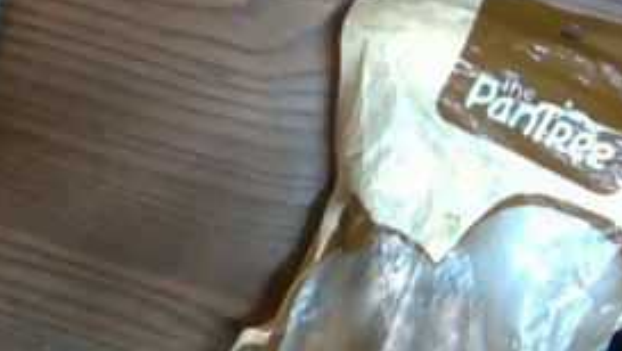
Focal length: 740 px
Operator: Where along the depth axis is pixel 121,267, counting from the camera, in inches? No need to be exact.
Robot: It's about 12 in away.
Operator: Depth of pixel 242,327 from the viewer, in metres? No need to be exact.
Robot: Roughly 0.31 m from the viewpoint.
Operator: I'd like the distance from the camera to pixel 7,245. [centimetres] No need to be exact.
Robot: Maybe 30 cm.
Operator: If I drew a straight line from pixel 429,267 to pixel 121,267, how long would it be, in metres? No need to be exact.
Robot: Close to 0.12 m.
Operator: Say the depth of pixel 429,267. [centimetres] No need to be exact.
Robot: Around 28 cm.
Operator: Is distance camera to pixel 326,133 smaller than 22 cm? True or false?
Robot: False.
